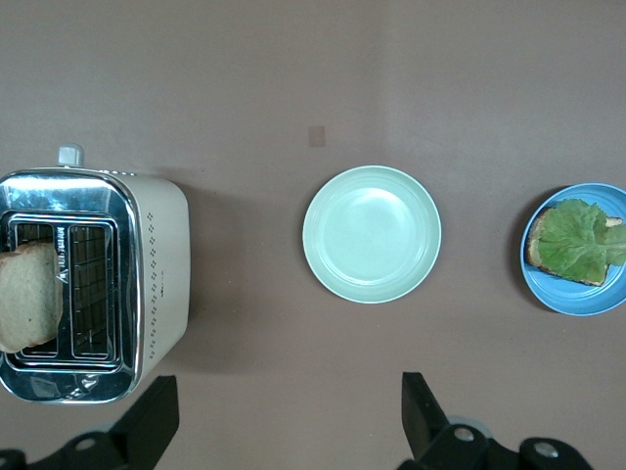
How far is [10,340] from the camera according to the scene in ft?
1.171

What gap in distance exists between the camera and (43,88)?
535mm

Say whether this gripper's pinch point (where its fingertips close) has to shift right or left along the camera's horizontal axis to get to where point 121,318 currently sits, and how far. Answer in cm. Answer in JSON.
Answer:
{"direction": "left", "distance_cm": 19.2}

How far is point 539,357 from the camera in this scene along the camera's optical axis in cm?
59.4

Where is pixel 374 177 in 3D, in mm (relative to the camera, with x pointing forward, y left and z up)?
(540, -83, 87)

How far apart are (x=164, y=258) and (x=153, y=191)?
80 mm

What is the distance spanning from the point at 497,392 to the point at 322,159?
45.8 centimetres

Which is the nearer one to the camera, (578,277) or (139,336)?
(139,336)

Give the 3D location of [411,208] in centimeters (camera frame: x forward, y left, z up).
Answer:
(55.1, -13.8, 4.5)

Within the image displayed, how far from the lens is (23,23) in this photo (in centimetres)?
52.5

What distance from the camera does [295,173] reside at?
55.6 cm

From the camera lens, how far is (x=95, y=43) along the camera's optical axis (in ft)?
1.738

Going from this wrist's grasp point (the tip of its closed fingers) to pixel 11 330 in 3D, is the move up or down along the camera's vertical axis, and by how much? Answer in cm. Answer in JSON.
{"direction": "down", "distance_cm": 2.5}

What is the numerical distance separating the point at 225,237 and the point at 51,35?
37.0 cm

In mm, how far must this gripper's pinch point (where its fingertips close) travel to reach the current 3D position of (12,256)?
343

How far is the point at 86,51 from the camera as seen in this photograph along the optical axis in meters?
0.531

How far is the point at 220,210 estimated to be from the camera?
559 millimetres

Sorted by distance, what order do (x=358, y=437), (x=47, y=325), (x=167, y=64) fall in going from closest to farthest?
(x=47, y=325), (x=167, y=64), (x=358, y=437)

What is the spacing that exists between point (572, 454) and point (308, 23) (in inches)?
22.48

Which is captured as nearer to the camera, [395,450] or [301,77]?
[301,77]

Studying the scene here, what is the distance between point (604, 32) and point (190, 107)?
0.605m

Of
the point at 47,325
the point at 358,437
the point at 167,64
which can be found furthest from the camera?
the point at 358,437

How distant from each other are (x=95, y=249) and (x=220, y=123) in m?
0.246

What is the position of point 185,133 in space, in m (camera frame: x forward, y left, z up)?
(0.546, 0.189, 0.152)

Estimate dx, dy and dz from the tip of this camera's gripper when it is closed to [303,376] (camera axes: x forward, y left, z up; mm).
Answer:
(426, 9, -152)

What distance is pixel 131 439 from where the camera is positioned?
11.4cm

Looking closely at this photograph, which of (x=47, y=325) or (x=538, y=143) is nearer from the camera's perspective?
(x=47, y=325)
